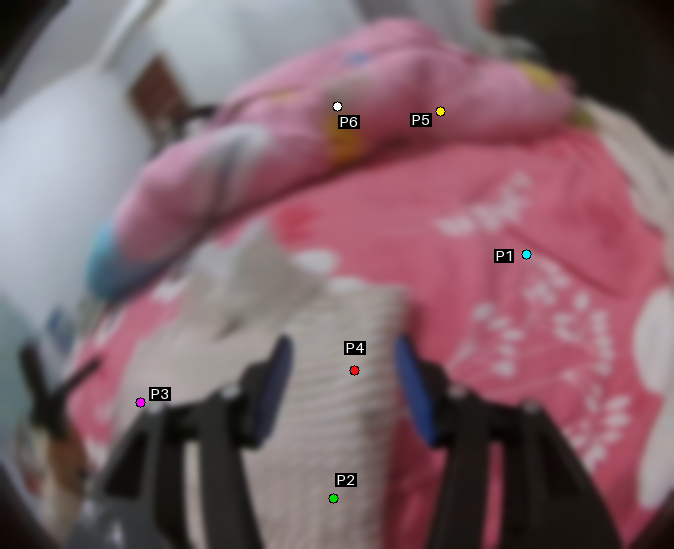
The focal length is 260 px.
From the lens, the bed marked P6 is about 0.40 m away.
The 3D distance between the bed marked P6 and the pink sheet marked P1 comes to 0.39 m.
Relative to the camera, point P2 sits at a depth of 0.12 m.
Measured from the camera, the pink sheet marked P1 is 0.21 m away.
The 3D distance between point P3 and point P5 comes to 0.66 m.
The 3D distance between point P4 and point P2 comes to 0.09 m.
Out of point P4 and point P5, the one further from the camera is point P5.
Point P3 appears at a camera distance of 0.24 m.
